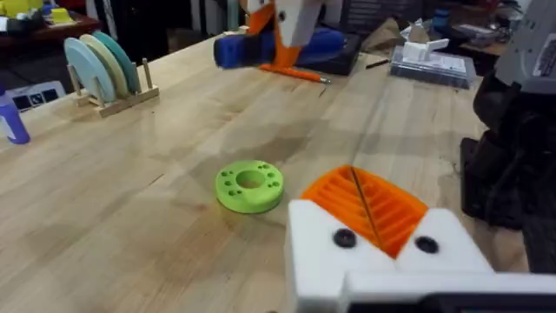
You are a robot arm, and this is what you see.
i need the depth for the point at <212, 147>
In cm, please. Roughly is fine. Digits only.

50

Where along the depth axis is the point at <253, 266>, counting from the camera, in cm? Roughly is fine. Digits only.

33

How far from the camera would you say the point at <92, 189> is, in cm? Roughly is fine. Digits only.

41

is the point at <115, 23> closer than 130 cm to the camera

No.

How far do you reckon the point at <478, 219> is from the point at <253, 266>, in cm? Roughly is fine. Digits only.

29

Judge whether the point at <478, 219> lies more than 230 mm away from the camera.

Yes.

